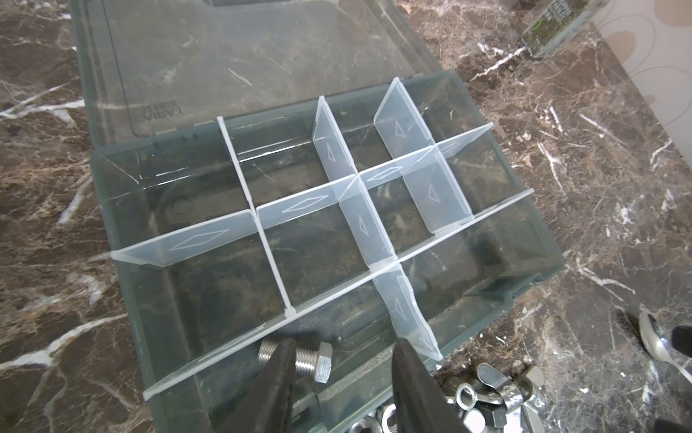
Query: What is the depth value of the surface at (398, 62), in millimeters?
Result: 291 mm.
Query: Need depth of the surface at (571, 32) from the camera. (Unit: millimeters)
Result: 333 mm.
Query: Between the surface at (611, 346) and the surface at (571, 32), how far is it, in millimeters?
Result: 373 mm.
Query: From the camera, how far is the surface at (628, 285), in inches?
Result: 11.2 in.
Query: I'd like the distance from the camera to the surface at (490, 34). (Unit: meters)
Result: 0.355 m.
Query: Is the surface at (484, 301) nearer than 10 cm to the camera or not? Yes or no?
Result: No.
